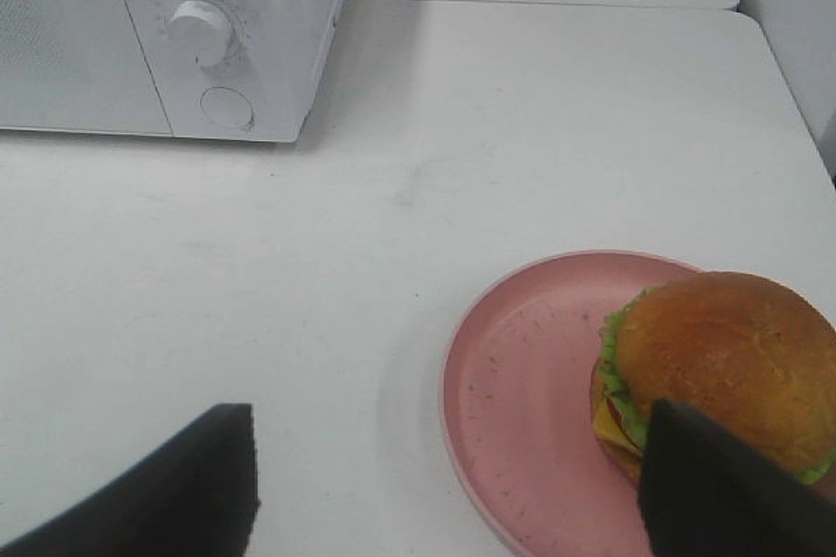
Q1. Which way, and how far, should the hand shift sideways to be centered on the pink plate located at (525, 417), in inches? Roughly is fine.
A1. Right 2 in.

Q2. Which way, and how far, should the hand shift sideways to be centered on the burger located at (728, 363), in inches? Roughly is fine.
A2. Right 5 in.

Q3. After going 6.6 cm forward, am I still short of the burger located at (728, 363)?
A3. Yep.

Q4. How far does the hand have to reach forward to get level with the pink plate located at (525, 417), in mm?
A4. 231 mm.

